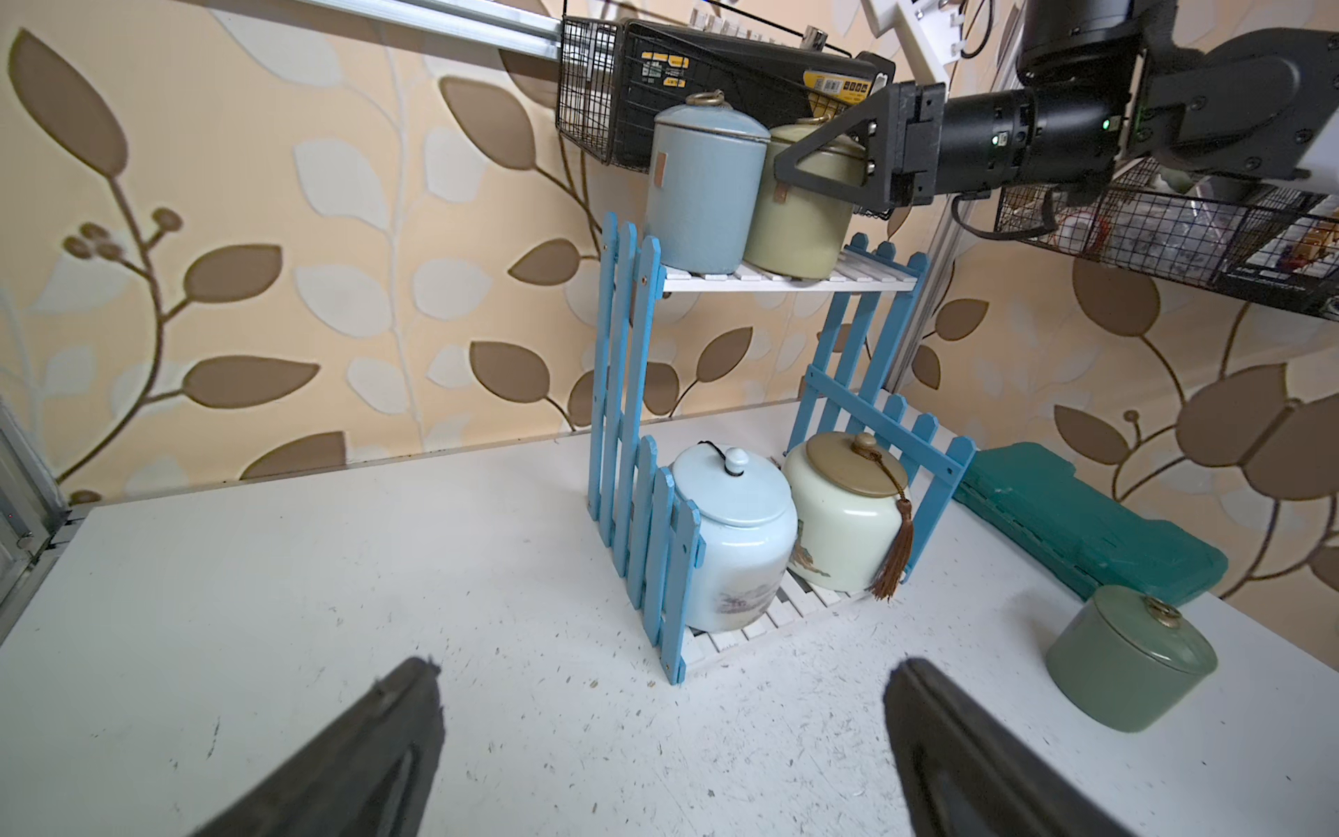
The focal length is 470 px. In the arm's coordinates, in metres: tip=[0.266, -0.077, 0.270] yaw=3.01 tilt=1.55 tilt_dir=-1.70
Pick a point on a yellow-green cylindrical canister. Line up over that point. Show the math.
Yellow-green cylindrical canister: at (793, 225)
Where the gripper would land: below the image
Offset right in the image ≈ 0.088 m
Offset up in the image ≈ 0.313 m
Image right, in the arm's axes = (cos(yaw), sin(yaw)) = (cos(3.01), sin(3.01)) = (-0.991, 0.131)
Image up, in the arm's axes = (-sin(yaw), cos(yaw)) = (-0.131, -0.991)
Move = offset right × image right + offset up × image up = 0.088 × (-0.991, 0.131) + 0.313 × (-0.131, -0.991) = (-0.128, -0.299) m
New position = tip + move = (0.266, -0.077) + (-0.128, -0.299) = (0.138, -0.376) m
Distance to move = √((-0.128)² + (-0.299)²) = 0.325 m
Already lined up (within 0.02 m)? 0.325 ≥ 0.02, so no
